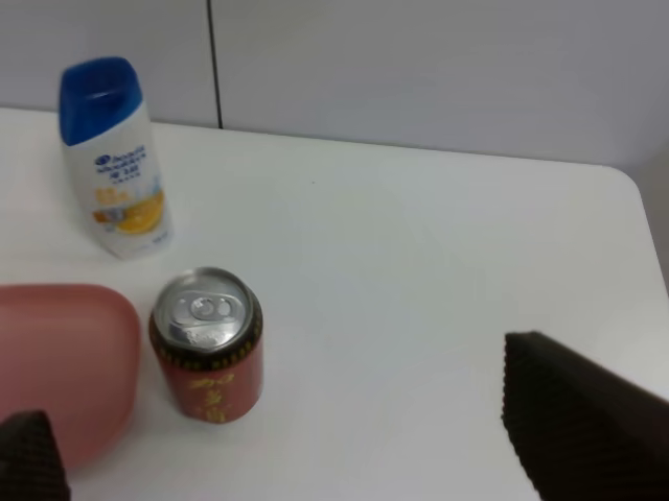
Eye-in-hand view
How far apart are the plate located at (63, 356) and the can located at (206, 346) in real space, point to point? 16.6 centimeters
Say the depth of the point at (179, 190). 54.0 centimeters
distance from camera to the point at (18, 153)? 53.7 centimeters
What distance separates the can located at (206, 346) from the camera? 33.3 centimeters
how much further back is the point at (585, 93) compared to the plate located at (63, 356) 11.4 centimeters
